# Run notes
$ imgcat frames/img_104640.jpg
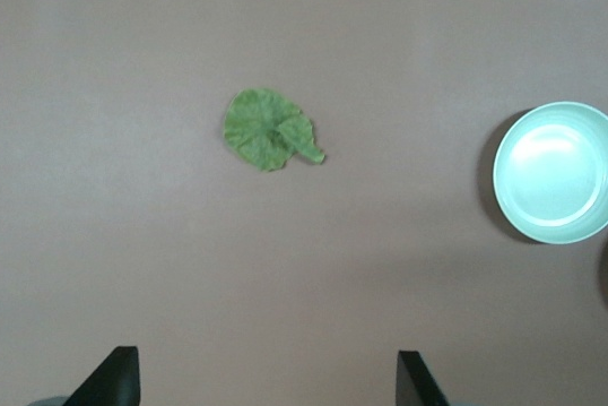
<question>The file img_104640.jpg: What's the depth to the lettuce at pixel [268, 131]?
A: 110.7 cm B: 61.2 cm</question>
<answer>B</answer>
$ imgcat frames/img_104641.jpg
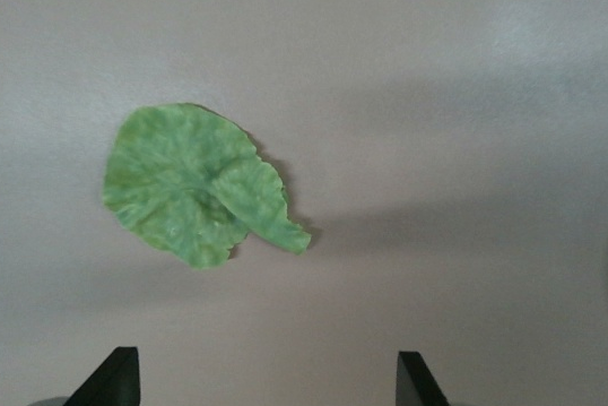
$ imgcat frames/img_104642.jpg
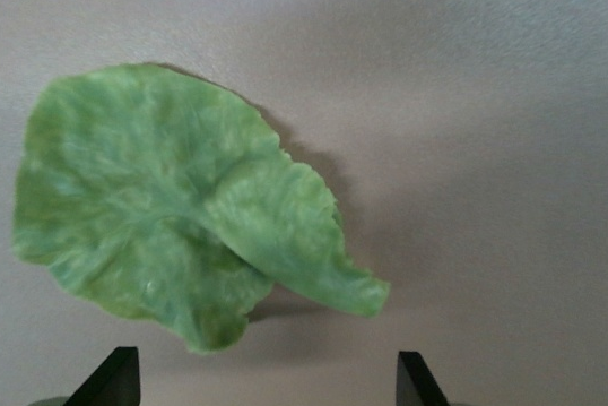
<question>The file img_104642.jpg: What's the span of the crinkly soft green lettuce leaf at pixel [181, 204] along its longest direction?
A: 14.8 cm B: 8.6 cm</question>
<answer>A</answer>
